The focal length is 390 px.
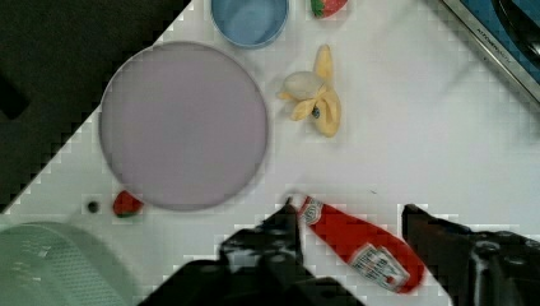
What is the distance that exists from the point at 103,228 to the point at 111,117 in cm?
17.3

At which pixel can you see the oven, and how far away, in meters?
(503, 32), 0.562 meters

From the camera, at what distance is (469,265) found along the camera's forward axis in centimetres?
12.6

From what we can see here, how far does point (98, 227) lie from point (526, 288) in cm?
62.4

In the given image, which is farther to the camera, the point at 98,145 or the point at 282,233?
the point at 98,145

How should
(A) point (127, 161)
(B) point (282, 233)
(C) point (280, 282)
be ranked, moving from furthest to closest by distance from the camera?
(A) point (127, 161) > (B) point (282, 233) > (C) point (280, 282)

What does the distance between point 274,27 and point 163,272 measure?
0.411 meters

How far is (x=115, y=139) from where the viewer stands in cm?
57.5

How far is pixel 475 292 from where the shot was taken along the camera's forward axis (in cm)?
12.3

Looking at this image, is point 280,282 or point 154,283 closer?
point 280,282

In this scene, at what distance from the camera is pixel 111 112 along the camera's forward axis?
572mm

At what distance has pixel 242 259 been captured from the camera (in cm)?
11.1

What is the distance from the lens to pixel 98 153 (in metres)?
0.609

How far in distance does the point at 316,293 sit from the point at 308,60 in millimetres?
565

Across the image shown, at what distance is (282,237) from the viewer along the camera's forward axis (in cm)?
13.0

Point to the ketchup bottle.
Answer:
[363,245]

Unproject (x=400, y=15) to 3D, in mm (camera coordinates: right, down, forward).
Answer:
(196, -210, 623)

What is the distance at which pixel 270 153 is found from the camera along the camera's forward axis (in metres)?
0.615

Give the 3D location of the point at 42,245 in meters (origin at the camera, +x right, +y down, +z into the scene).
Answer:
(-0.341, 0.140, 0.577)
